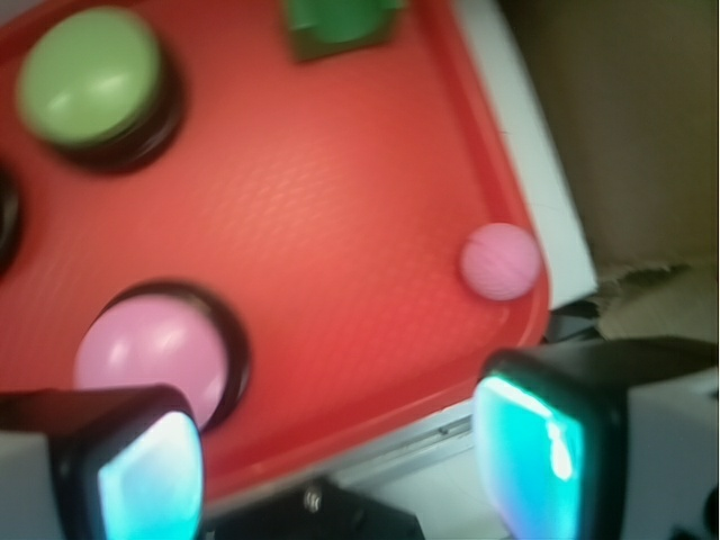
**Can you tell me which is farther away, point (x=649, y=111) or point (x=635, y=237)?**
point (x=635, y=237)

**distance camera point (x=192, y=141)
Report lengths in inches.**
7.9

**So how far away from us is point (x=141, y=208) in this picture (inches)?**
7.7

